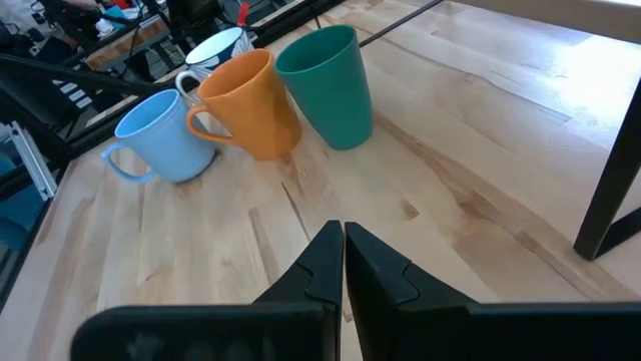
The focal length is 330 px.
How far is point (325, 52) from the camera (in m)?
0.33
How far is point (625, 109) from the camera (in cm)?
25.0
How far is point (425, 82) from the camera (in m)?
0.37
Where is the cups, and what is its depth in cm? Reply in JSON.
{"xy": [250, 100], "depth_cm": 32.1}
